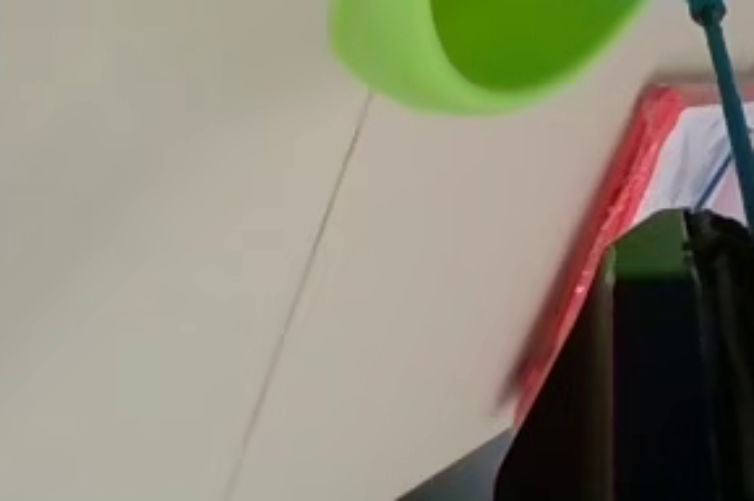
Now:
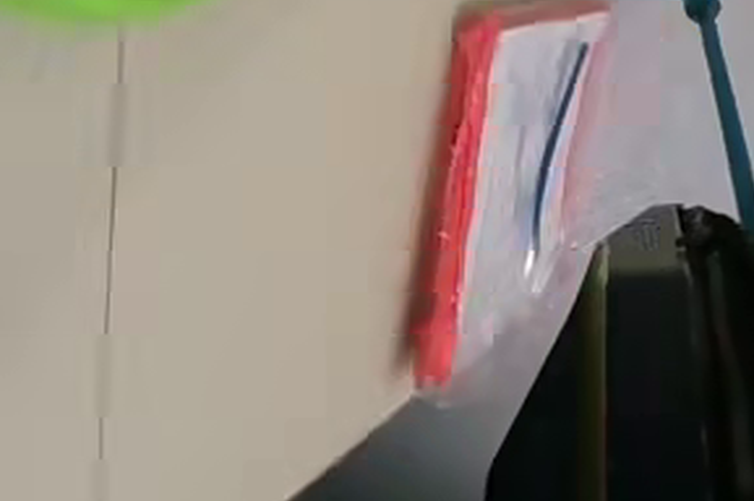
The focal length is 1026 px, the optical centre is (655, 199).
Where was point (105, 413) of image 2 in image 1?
[252, 413]
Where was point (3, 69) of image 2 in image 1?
[268, 93]
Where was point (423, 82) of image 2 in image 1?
[599, 146]
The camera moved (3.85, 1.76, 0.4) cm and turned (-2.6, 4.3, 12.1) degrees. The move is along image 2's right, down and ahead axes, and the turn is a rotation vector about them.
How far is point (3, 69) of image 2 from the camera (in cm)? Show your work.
In image 1: (268, 93)
Lens distortion: small
Without the rotation = (268, 93) rotated by (2.6, -4.3, -12.1) degrees = (157, 137)
Parallax in x = 157 - 3 = 154 px
Pixels from centre = 157 - 655 = -498 px
Depth = (focal length × move right - pixels from centre × move ahead) / parallax = (1026 × 3.85 - (-498) × 0.4) / 154 = (3950.1 - (-199.2)) / 154 = 4149.3 / 154 = 26.9 cm
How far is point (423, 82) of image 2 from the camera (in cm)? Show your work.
In image 1: (599, 146)
Lens distortion: small
Without the rotation = (599, 146) rotated by (2.6, -4.3, -12.1) degrees = (507, 120)
Parallax in x = 507 - 423 = 84 px
Pixels from centre = 507 - 655 = -148 px
Depth = (focal length × move right - pixels from centre × move ahead) / parallax = (1026 × 3.85 - (-148) × 0.4) / 84 = (3950.1 - (-59.2)) / 84 = 4009.3 / 84 = 47.7 cm
